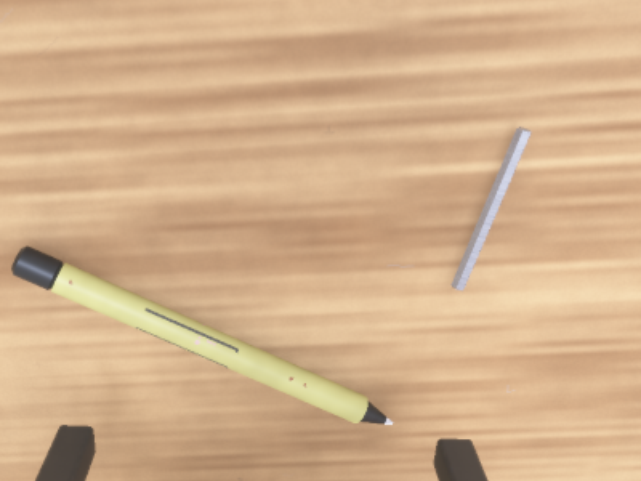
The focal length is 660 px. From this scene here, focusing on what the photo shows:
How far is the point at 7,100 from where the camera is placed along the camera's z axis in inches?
5.81

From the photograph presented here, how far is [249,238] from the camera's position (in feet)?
0.547

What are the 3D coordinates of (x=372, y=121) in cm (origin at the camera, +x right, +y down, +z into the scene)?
(1.2, -2.8, 15.7)

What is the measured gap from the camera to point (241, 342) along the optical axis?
6.88 inches

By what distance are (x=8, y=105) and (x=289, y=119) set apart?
0.215 feet

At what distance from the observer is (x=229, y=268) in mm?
170

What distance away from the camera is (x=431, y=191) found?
16.6cm

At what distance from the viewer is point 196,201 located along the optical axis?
0.161m

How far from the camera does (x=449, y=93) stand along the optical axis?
0.156 meters

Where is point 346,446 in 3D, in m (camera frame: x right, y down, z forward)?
(0.008, 0.061, 0.196)

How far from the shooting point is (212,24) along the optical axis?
145 mm

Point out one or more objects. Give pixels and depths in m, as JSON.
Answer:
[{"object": "pen", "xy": [193, 335], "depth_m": 0.168}]
